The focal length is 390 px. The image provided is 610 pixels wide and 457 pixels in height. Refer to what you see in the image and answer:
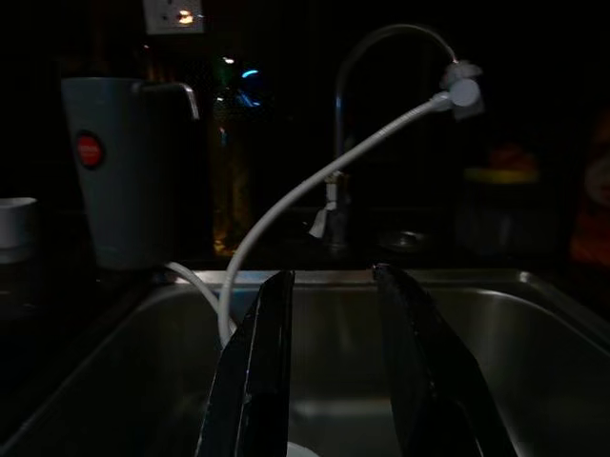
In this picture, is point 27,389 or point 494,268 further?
point 494,268

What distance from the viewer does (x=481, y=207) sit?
53.9 cm

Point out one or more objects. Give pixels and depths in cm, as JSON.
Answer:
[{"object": "faucet", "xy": [339, 116], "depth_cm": 52.1}]

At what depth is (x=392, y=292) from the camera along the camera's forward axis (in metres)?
0.09

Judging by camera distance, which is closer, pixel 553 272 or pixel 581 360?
pixel 581 360

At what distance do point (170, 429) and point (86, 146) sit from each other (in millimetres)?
365

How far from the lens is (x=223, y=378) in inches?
2.66

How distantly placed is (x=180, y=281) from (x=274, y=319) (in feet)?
1.57

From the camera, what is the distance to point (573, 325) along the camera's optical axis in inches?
16.11

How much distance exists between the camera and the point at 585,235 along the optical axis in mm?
492

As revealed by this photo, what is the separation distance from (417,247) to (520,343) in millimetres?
177

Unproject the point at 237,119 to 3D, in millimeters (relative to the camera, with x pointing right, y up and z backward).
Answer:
(-90, 137, -525)

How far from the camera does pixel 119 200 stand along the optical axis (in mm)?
481

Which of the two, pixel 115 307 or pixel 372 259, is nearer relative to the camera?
pixel 115 307

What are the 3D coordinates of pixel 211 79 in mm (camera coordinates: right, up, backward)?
(-129, 196, -537)

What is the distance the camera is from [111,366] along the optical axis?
391 millimetres

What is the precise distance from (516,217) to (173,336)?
0.48 m

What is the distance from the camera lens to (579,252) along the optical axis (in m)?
0.50
